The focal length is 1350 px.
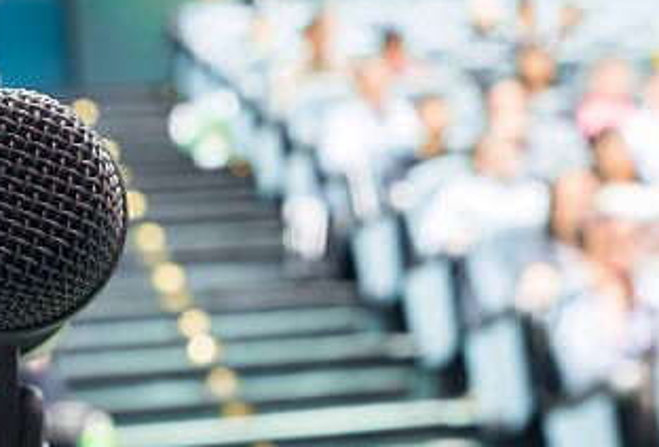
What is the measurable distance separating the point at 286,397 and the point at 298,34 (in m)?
4.24

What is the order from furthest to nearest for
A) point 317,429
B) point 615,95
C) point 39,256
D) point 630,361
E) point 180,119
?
point 180,119 → point 615,95 → point 317,429 → point 630,361 → point 39,256

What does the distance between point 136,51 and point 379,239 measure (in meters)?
6.08

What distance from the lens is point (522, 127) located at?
5572mm

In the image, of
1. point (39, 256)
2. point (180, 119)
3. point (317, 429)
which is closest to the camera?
point (39, 256)

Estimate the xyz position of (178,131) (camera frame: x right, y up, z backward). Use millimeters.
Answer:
(-863, 525, -7699)

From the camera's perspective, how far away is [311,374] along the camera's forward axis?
15.4 ft

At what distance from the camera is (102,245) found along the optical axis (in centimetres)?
69

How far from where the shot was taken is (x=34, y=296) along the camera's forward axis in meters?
0.67

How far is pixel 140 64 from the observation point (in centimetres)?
1075

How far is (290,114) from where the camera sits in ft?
20.0

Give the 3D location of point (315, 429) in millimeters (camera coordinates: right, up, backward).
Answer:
(-43, -657, -4282)

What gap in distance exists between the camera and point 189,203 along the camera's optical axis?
20.9 ft

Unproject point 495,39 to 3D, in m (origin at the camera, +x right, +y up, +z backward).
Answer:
(1.06, 1.18, -8.81)

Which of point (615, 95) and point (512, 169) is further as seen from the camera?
point (615, 95)

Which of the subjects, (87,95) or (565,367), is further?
(87,95)

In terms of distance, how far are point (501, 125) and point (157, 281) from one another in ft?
4.89

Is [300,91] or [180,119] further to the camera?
[180,119]

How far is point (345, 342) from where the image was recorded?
486 cm

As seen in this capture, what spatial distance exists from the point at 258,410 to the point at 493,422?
77 centimetres

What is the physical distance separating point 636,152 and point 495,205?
1.35 m

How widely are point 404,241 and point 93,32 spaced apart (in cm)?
631

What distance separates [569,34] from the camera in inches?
336
